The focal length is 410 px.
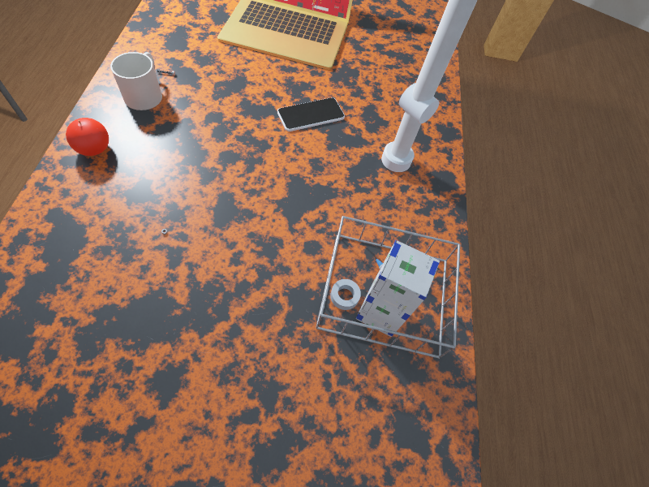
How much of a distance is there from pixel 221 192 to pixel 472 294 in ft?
4.531

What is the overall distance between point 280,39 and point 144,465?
1.057 metres

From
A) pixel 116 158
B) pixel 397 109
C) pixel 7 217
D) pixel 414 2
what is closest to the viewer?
pixel 7 217

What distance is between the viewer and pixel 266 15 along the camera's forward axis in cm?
118.0

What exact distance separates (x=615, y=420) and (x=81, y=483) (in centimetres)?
190.8

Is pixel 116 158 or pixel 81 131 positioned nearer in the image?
pixel 81 131

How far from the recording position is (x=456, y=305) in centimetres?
72.3

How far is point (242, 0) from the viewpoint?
1.203m

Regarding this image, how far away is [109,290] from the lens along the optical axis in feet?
2.445

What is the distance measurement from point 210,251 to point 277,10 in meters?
0.811

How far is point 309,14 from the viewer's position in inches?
47.51

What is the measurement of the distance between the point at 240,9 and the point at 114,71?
1.495 ft

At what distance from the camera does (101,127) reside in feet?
2.813

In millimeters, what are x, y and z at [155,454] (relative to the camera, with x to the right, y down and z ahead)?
(-262, 326, 628)

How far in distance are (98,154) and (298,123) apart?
454mm

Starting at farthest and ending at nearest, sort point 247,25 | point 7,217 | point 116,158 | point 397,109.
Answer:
point 247,25 → point 397,109 → point 116,158 → point 7,217

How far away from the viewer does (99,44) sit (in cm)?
240.3

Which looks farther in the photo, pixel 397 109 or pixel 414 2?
pixel 414 2

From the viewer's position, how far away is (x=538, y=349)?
1768mm

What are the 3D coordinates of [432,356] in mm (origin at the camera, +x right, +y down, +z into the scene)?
(200, 209, 747)

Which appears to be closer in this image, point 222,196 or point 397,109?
point 222,196

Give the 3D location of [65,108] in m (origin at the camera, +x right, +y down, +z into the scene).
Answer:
(-1.366, -0.712, 2.136)

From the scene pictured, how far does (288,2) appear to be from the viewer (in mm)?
1203
